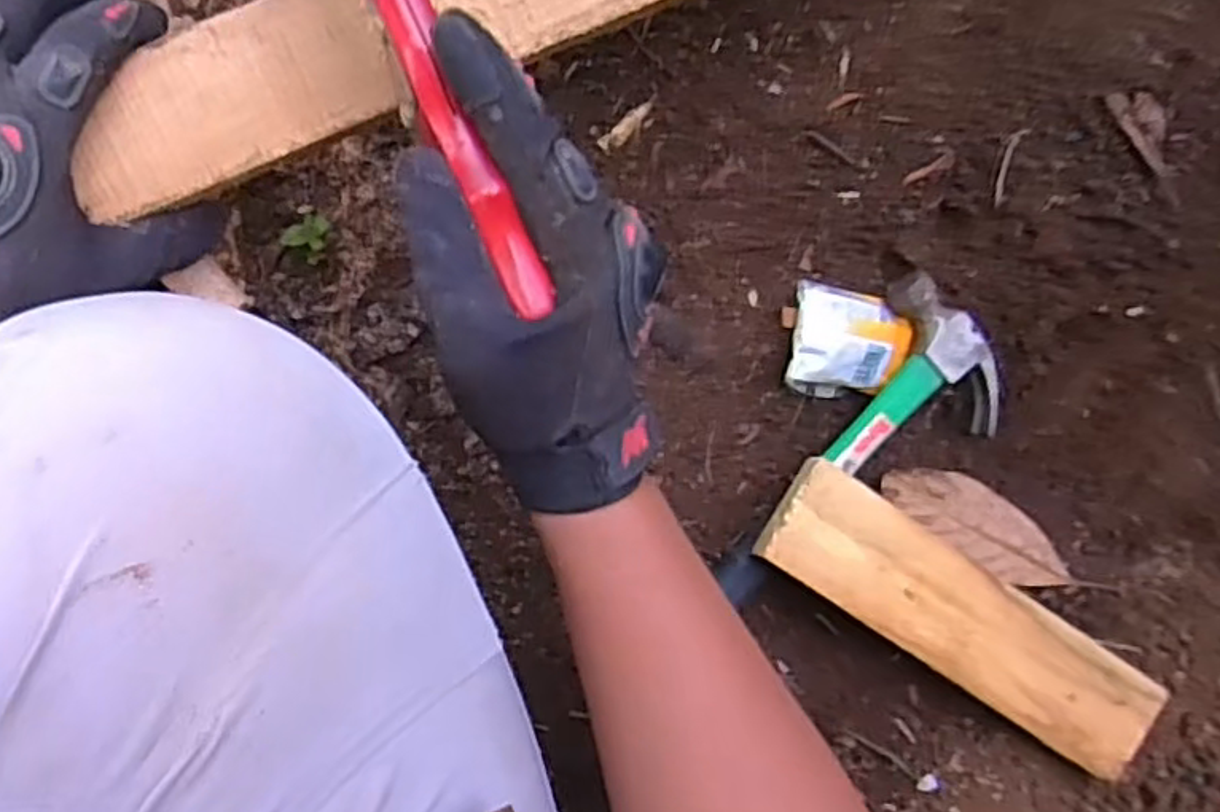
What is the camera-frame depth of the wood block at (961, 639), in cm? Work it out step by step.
Edge pixels: (780, 499), (1145, 740)
Real size parallel to the image plane ≈ 24.0 cm
Apparent size = √((1145 - 780)² + (740 - 499)²) = 437 px
Focal length ≈ 970 px
Distance = focal length × real size / apparent size = 970 × 24.0 / 437 = 53.3 cm
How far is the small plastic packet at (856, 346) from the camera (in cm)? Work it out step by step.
Edge pixels: (790, 337), (914, 337)
Real size parallel to the image plane ≈ 6.9 cm
Apparent size = 914 - 790 = 124 px
Distance = focal length × real size / apparent size = 970 × 6.9 / 124 = 54.0 cm
